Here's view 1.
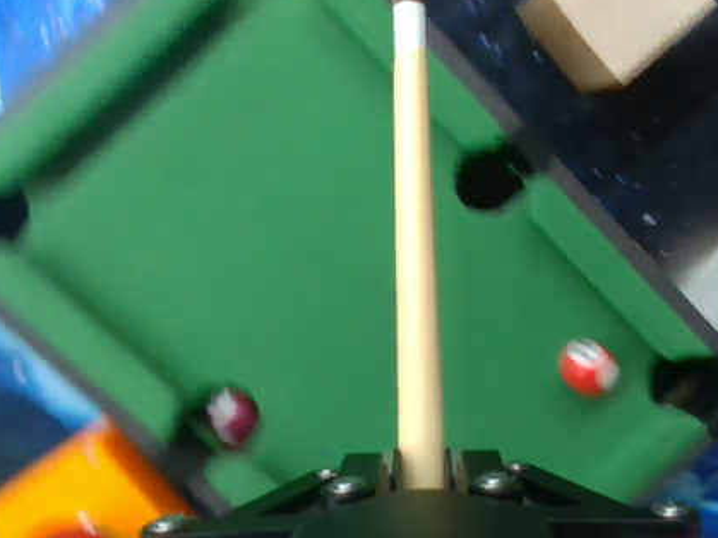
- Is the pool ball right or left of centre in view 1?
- right
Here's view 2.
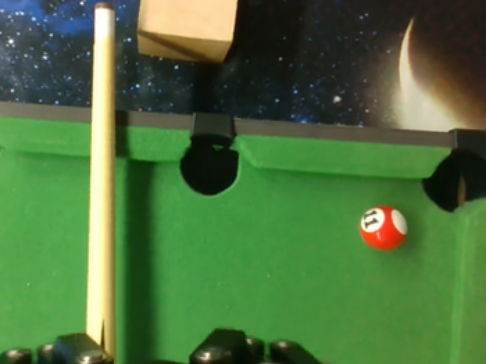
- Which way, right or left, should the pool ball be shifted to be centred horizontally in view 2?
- left
